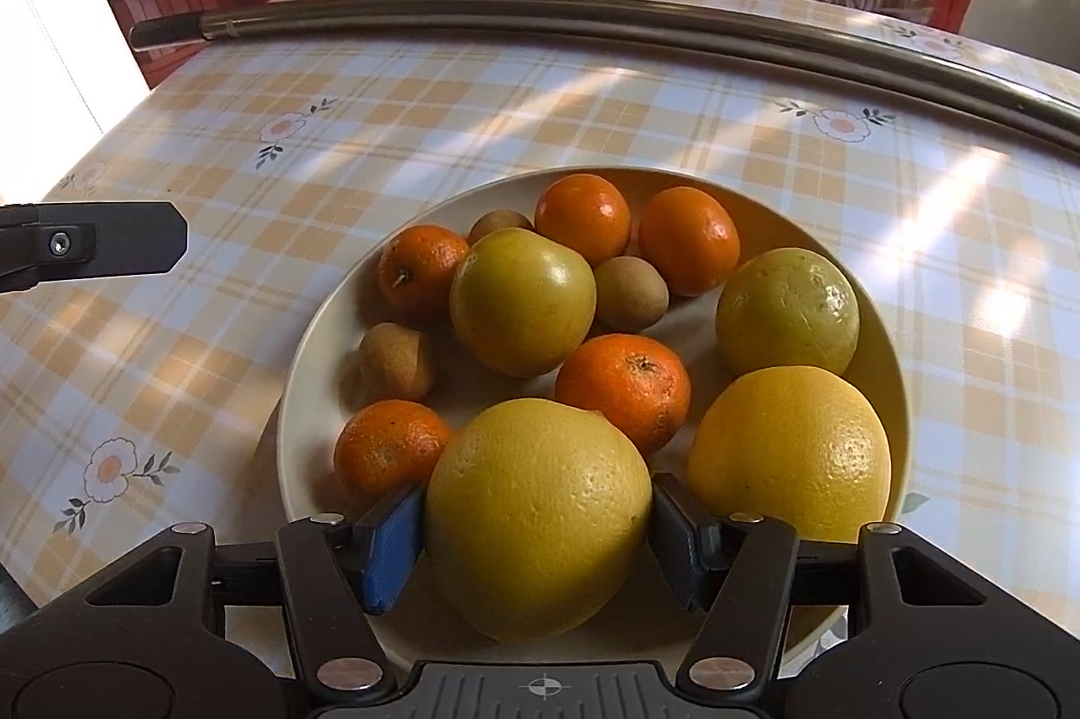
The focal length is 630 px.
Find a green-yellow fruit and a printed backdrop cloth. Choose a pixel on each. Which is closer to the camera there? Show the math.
Green-yellow fruit: at (540, 496), depth ≈ 11.2 cm
Printed backdrop cloth: at (1062, 316), depth ≈ 20.4 cm
Depths: 11.2 < 20.4
Closer to the camera: green-yellow fruit
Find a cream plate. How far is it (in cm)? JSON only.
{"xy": [643, 622], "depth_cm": 14.2}
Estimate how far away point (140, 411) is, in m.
0.229
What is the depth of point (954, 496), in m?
0.171
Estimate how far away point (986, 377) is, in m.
0.195
